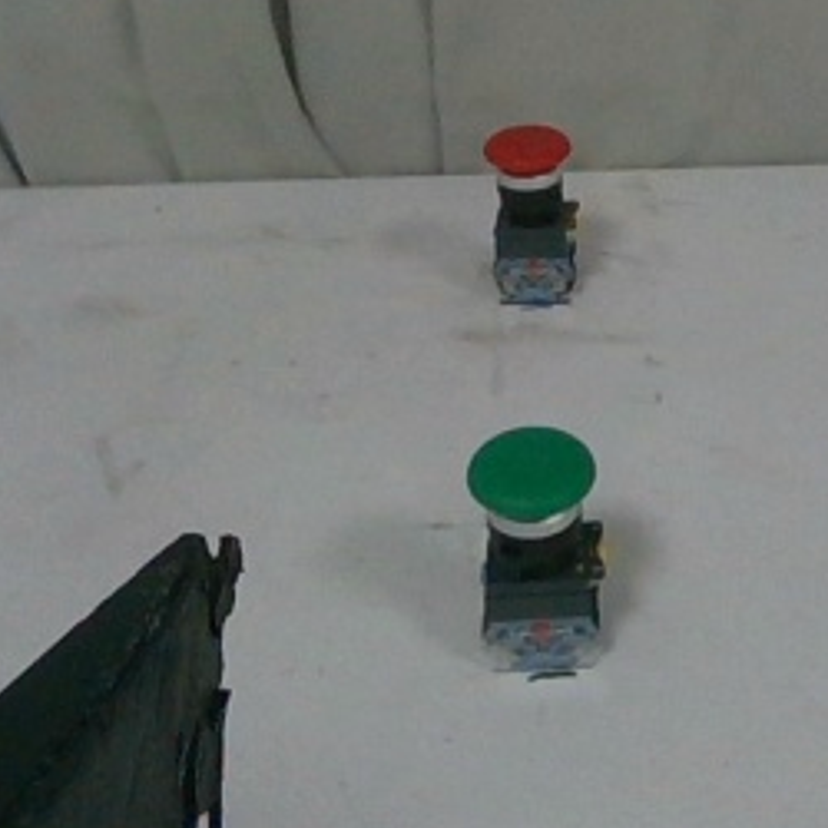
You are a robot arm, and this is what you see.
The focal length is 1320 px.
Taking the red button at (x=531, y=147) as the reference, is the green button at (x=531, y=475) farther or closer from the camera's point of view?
closer
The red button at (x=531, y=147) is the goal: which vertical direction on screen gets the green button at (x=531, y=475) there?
up
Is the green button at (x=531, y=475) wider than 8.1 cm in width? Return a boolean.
false
